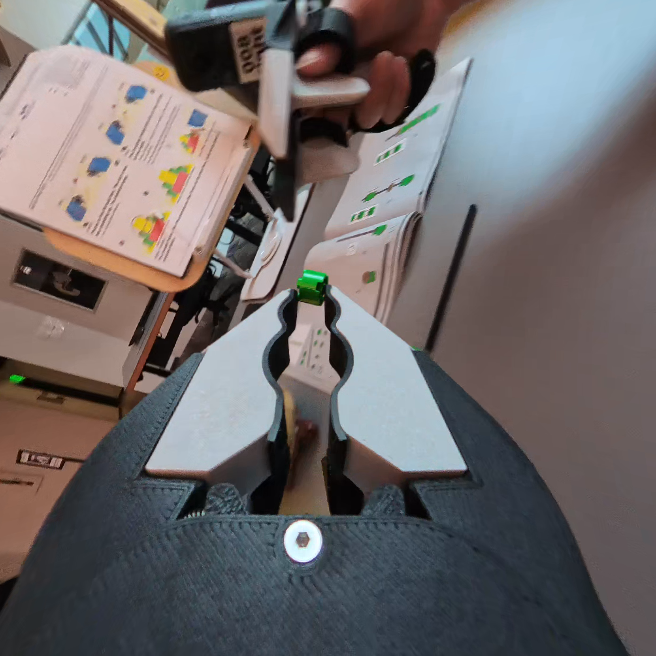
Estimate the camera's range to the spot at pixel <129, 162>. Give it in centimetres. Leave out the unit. 46.8
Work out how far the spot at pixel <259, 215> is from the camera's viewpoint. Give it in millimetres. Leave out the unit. 2150
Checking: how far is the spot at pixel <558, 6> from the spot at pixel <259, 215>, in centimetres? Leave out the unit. 205.5
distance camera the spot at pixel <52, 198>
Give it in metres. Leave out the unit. 0.438
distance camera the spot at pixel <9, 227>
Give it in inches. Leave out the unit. 121.7
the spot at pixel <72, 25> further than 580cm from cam Nope
